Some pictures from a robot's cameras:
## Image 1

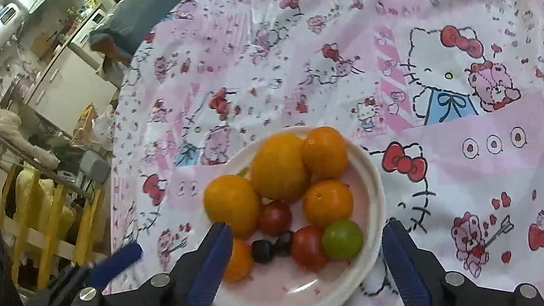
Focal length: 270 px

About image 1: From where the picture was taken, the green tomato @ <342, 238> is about 0.198 m away.
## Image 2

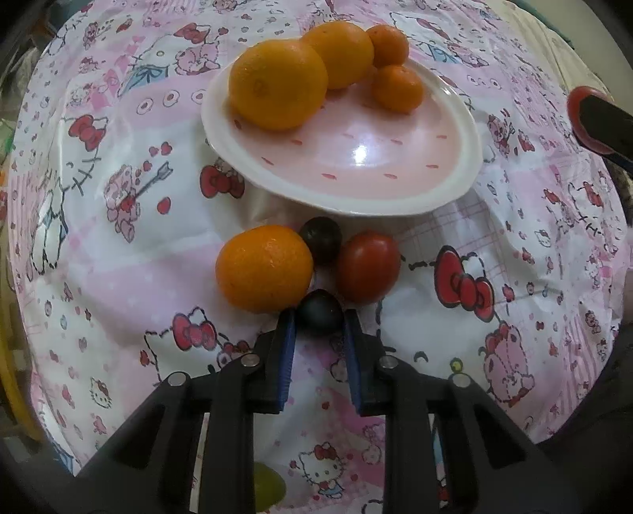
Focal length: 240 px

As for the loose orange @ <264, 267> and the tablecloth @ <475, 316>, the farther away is the tablecloth.
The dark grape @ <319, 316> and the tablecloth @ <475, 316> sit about 0.102 m from each other.
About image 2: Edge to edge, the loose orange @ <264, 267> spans 0.042 m.
